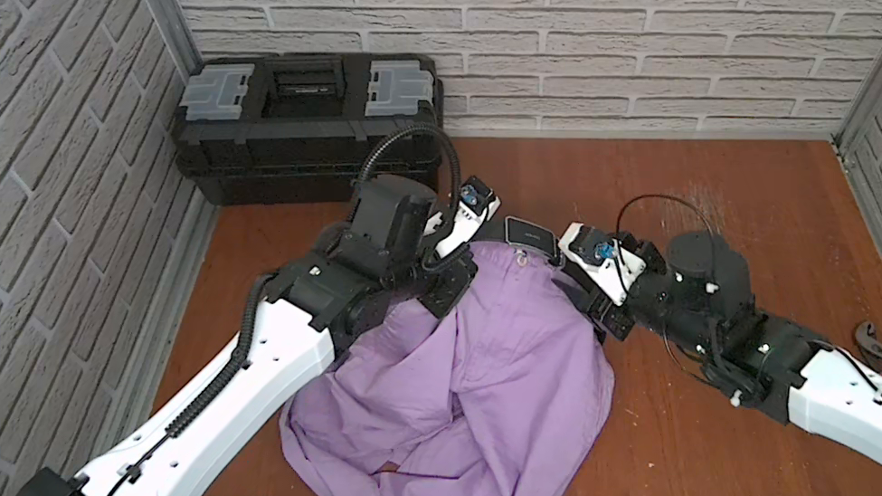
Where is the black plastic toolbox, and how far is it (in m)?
(247, 130), 0.998 m
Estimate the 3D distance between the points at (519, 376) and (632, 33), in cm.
60.4
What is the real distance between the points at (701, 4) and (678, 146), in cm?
26.9
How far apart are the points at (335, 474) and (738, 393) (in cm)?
49.6
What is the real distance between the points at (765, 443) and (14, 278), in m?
0.943
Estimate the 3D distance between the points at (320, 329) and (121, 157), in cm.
62.3
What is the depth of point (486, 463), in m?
0.809
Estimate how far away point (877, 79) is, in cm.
113.4
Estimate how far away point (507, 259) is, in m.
0.818
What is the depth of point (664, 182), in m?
1.167
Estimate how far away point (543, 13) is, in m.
1.077
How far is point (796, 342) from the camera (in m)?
0.576
